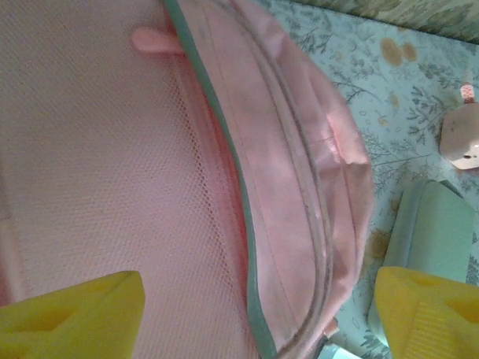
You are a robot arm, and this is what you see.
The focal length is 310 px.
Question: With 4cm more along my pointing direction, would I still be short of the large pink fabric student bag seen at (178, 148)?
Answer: Yes.

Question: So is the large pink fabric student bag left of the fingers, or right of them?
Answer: left

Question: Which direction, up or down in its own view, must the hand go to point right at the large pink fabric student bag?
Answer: up

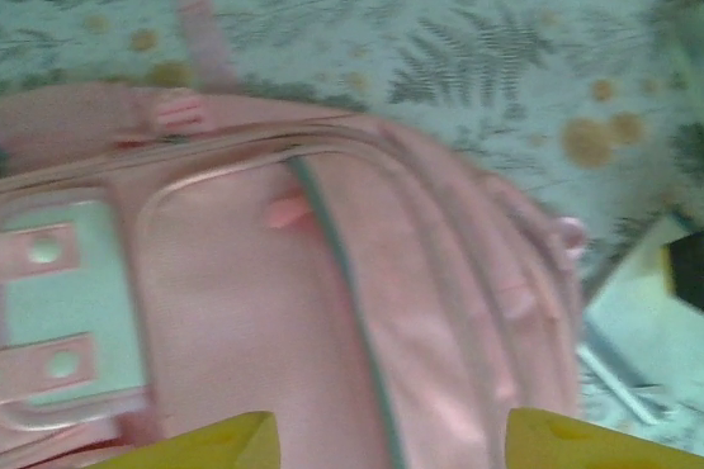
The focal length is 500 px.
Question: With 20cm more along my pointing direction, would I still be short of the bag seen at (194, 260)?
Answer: No.

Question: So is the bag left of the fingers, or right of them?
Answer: left

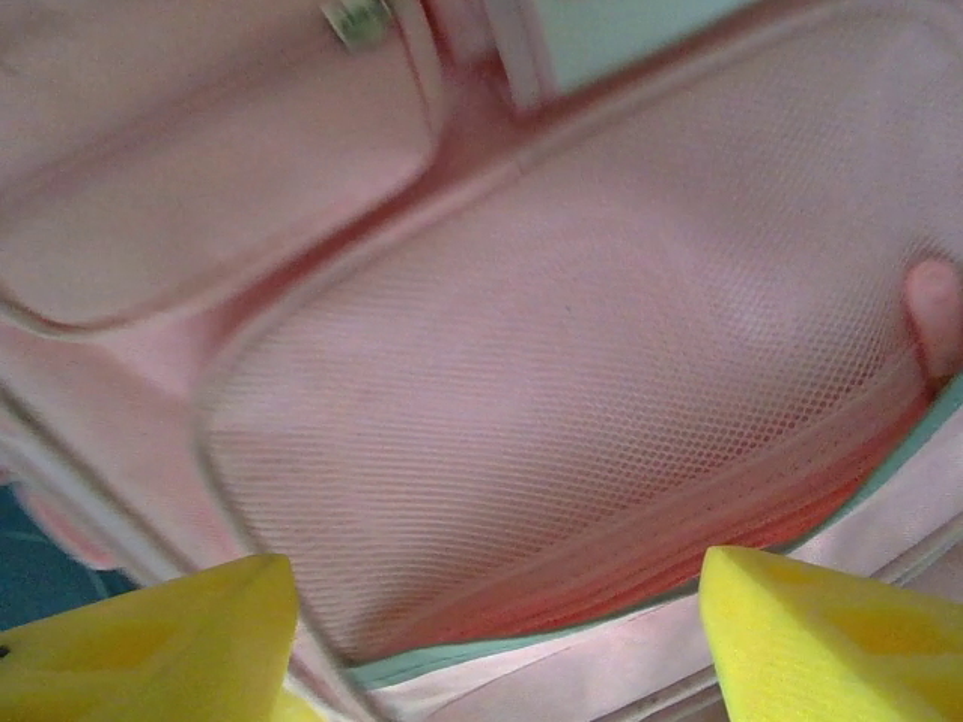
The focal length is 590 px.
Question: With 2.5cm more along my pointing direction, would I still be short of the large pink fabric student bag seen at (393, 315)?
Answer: Yes.

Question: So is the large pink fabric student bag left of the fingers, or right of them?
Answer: left

